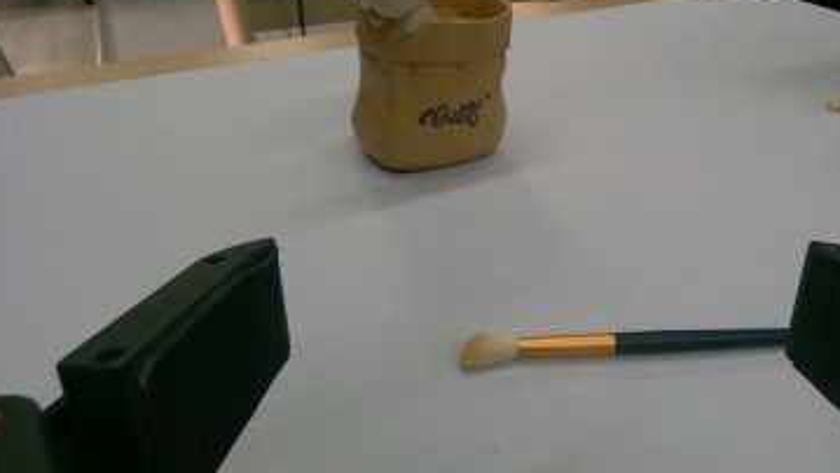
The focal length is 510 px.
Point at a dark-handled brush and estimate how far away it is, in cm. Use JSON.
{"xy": [621, 345], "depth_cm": 18.3}
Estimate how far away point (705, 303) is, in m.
0.209
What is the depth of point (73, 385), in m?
0.055
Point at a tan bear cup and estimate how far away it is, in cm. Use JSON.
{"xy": [429, 78], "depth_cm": 23.9}
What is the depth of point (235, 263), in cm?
7.9
